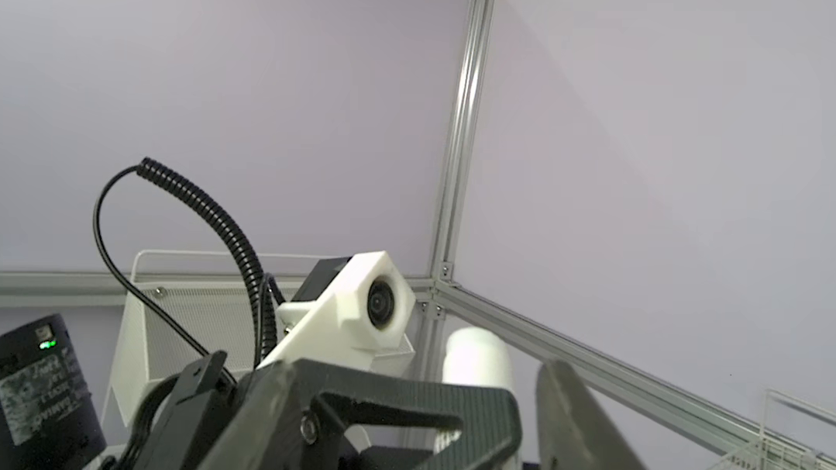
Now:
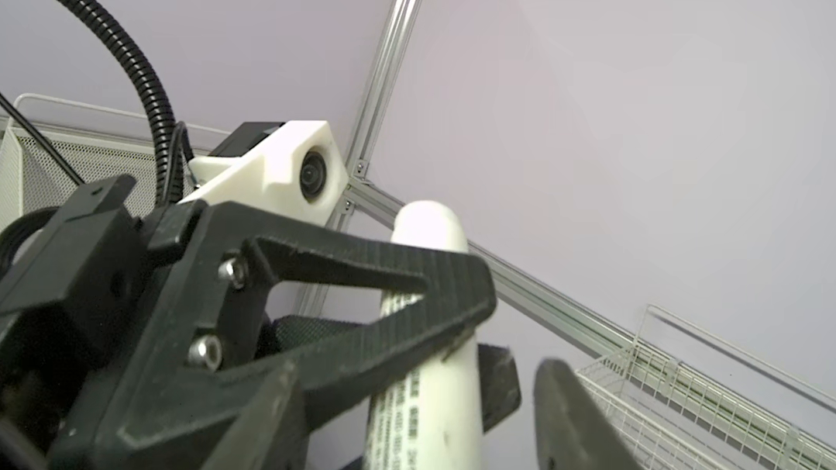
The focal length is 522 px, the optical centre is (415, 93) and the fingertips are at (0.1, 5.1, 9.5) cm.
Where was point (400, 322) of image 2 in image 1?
[441, 464]
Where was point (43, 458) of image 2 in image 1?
out of view
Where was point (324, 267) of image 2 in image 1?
[379, 412]
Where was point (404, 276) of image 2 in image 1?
[444, 416]
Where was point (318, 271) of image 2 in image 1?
[376, 416]
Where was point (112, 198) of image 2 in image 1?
[208, 378]
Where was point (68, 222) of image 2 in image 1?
[178, 404]
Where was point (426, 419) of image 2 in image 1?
out of view
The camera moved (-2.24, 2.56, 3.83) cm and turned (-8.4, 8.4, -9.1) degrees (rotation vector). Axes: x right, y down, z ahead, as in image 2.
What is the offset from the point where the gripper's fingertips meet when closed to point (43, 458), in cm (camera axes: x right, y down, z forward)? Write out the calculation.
Same point in image 1: out of view, so can't triangulate
Depth by eye: about 9.8 cm
Right of the camera: about -7.0 cm
Down from the camera: about 6.4 cm
Offset = (right, down, depth) - fingertips = (-7.0, 6.4, 9.8) - (0.1, 5.1, 9.5) = (-7.1, 1.3, 0.3) cm
Between the fingers? no
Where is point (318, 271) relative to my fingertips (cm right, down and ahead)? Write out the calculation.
Same point in image 1: (376, 416)
Lens distortion: small, but non-square pixels can throw off triangulation
Depth by eye: about 13.4 cm
Right of the camera: about -2.5 cm
Down from the camera: about 4.3 cm
Offset = (right, down, depth) - fingertips = (-2.5, 4.3, 13.4) - (0.1, 5.1, 9.5) = (-2.6, -0.8, 3.9) cm
Between the fingers? no
